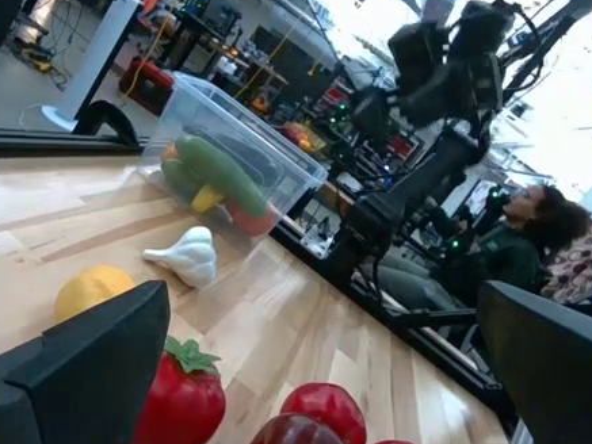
Identify whichever of pixel x=26, y=92 and pixel x=44, y=275 lies farther from the camera.
A: pixel x=26, y=92
B: pixel x=44, y=275
Answer: A
In this image, which is closer: pixel x=68, y=79 or pixel x=136, y=68?
A: pixel x=136, y=68
B: pixel x=68, y=79
Answer: B
Need to know how much deeper pixel x=161, y=42 is than pixel x=125, y=4.
A: 1.94 m
B: 1.10 m
Answer: A
What is the depth value of pixel x=260, y=26?
A: 2.23 m
B: 4.73 m
Answer: B
What is the true 3D distance from pixel x=125, y=4 to pixel x=26, y=92?
A: 0.45 m
B: 0.96 m
C: 2.07 m
Answer: B
